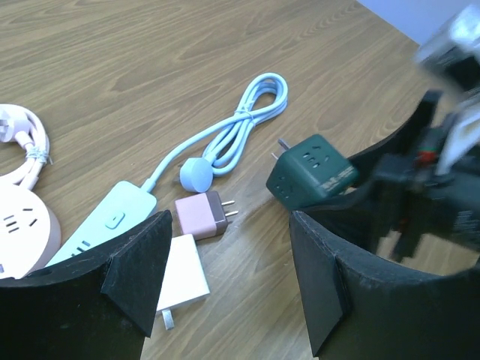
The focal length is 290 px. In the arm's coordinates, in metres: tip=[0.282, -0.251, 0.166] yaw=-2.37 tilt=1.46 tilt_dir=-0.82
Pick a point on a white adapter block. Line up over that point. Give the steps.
White adapter block: pixel (184, 286)
Where the gripper would land: (208, 279)
Error right in the image ≈ -0.020 m
Error up in the image ≈ -0.008 m
Image right, in the arm's axes = (cos(yaw), sin(yaw)) = (cos(-2.37), sin(-2.37)) = (-0.717, -0.697)
Image up, in the arm's axes = (-sin(yaw), cos(yaw)) = (0.697, -0.717)
Move = error right * image right + error up * image up = -0.020 * (-0.717, -0.697) + (-0.008) * (0.697, -0.717) = (0.009, 0.020) m
Goal = tip + move = (0.282, -0.251) + (0.009, 0.020) = (0.291, -0.231) m
Length of the move = sqrt(0.009^2 + 0.020^2) = 0.022 m
Lined up before moving (within 0.02 m)? 0.022 >= 0.02, so no
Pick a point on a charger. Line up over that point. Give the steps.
Charger: pixel (310, 172)
Where the gripper would land: (208, 279)
Error right in the image ≈ 0.077 m
Error up in the image ≈ 0.075 m
Image right, in the arm's axes = (cos(yaw), sin(yaw)) = (cos(-2.37), sin(-2.37)) = (-0.717, -0.697)
Image up, in the arm's axes = (-sin(yaw), cos(yaw)) = (0.697, -0.717)
Move = error right * image right + error up * image up = 0.077 * (-0.717, -0.697) + 0.075 * (0.697, -0.717) = (-0.003, -0.107) m
Goal = tip + move = (0.282, -0.251) + (-0.003, -0.107) = (0.279, -0.358) m
Length of the move = sqrt((-0.003)^2 + (-0.107)^2) = 0.107 m
Lined up before moving (within 0.02 m)? 0.107 >= 0.02, so no
